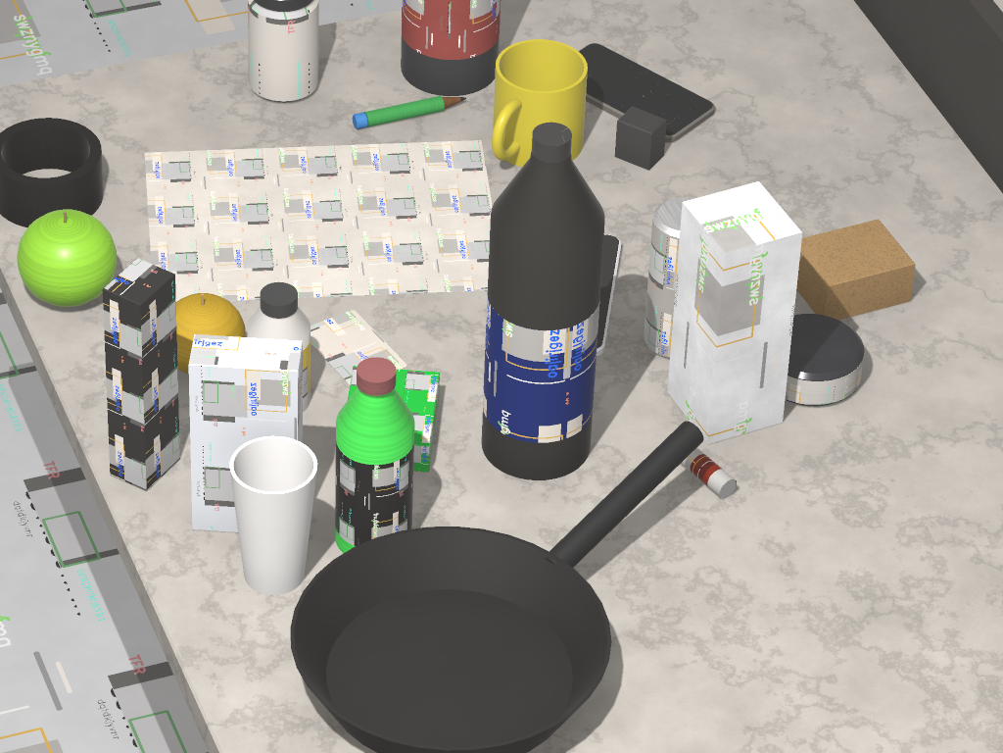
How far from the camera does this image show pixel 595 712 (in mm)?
2945

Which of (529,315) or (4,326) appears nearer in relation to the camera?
(529,315)

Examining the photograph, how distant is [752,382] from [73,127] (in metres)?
0.656

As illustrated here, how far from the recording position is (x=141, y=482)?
122.53 inches

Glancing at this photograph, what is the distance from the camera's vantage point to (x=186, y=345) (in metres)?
3.184

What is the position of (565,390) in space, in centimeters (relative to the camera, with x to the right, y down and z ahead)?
(5.0, 1.1, 308.7)

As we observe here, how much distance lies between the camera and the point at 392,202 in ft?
11.190

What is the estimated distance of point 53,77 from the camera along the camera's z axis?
3.533 metres

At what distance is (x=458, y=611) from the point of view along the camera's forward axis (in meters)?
3.018

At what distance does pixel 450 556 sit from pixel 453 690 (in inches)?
4.94

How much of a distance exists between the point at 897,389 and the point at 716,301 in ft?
0.750

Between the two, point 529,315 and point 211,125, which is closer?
point 529,315

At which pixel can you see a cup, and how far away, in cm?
(273, 510), 296.3 cm

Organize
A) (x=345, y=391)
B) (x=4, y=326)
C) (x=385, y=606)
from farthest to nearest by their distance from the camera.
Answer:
(x=4, y=326) → (x=345, y=391) → (x=385, y=606)

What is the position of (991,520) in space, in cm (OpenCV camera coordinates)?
(38.9, 11.4, 312.4)

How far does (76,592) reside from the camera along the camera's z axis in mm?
4317

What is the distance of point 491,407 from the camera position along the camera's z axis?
3.120 m

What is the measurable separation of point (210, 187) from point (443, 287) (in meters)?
0.241
